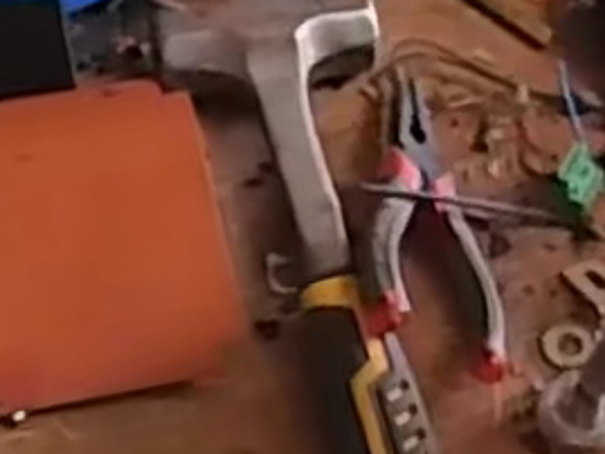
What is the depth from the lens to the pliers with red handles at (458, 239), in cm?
53.3
